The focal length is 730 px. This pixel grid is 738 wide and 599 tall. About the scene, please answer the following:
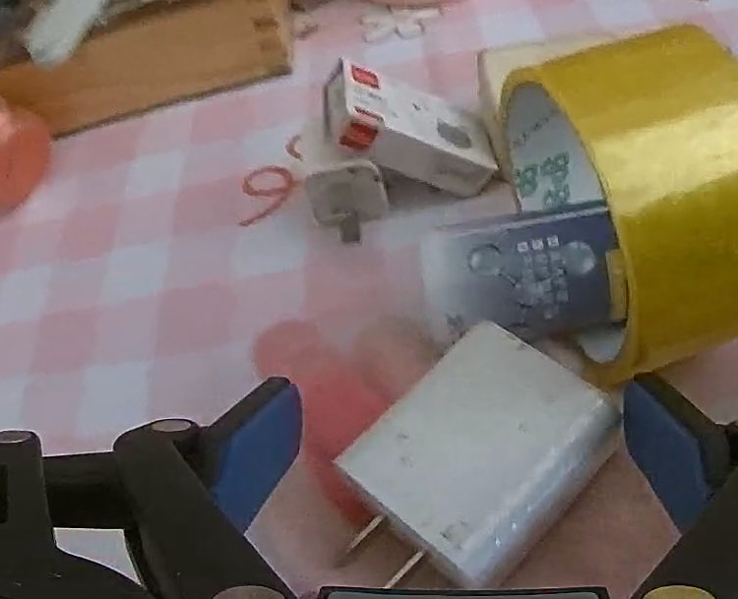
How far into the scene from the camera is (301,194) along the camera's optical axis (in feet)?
0.857

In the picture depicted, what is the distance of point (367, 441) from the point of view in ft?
0.518

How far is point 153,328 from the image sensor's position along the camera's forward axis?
238mm

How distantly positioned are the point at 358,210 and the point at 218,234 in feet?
0.176

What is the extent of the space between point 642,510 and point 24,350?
0.680 ft

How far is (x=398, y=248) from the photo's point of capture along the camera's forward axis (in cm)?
23.5

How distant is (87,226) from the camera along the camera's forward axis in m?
0.278

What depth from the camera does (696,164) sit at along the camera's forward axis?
0.416 ft

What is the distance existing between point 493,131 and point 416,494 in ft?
0.424

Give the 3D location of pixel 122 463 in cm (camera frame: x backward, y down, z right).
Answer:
(-9.3, 2.2, -3.3)

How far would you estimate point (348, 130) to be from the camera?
21.5cm

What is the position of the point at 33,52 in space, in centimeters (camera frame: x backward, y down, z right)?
(-26.7, -9.5, -14.0)

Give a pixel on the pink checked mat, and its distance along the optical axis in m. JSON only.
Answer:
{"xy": [108, 221], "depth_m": 0.276}

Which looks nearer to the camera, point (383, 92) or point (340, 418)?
point (340, 418)

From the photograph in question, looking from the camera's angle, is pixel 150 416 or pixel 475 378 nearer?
pixel 475 378

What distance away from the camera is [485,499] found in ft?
0.472

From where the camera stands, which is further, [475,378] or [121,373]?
[121,373]

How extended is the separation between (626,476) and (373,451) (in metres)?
0.058

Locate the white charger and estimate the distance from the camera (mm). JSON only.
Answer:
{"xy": [479, 452], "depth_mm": 150}
